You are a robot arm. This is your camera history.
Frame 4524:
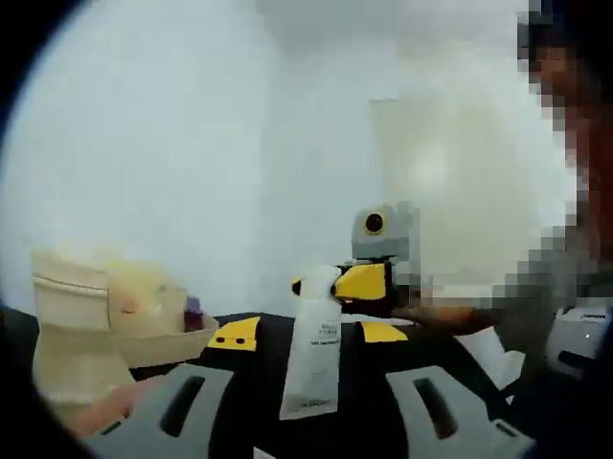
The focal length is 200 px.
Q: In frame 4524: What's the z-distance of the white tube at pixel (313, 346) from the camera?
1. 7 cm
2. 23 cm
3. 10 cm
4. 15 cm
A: 3. 10 cm
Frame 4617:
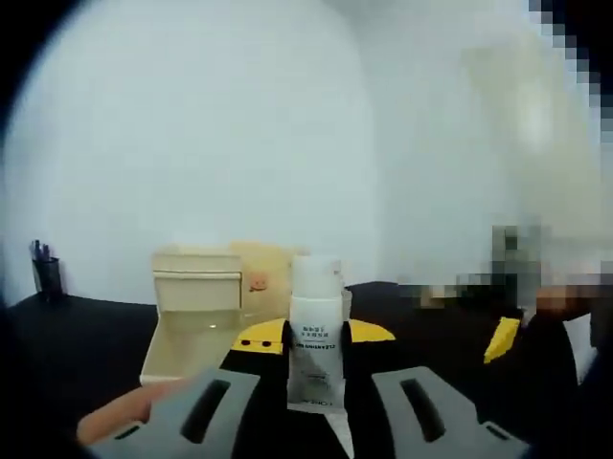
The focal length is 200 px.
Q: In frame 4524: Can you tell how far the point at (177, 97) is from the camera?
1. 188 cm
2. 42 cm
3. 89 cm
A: 2. 42 cm
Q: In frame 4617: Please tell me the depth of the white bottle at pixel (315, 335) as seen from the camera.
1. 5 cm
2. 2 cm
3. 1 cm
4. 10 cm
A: 4. 10 cm
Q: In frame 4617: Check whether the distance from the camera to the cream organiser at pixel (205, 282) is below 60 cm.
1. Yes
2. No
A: 1. Yes
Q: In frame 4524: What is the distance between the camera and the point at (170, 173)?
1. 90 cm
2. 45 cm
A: 2. 45 cm
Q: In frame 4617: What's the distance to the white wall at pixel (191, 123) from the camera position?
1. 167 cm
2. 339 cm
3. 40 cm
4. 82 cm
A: 3. 40 cm
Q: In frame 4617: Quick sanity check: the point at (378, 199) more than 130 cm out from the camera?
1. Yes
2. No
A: 2. No
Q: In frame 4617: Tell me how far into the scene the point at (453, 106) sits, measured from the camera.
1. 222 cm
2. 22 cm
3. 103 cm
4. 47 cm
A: 4. 47 cm
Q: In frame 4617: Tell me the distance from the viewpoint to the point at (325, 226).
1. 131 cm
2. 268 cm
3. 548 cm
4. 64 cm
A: 4. 64 cm
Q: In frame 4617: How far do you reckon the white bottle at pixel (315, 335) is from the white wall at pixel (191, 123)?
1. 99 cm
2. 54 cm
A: 2. 54 cm
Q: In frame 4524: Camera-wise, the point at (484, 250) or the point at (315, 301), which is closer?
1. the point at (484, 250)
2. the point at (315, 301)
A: 2. the point at (315, 301)
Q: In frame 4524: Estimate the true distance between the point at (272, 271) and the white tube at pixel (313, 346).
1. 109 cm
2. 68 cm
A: 2. 68 cm
